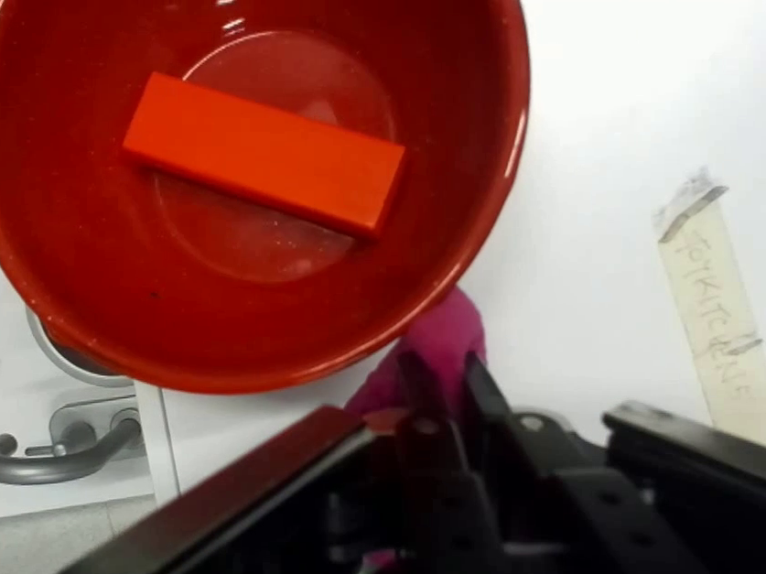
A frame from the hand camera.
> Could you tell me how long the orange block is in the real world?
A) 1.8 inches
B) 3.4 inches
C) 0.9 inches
B)
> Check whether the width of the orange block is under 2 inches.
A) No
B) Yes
B)
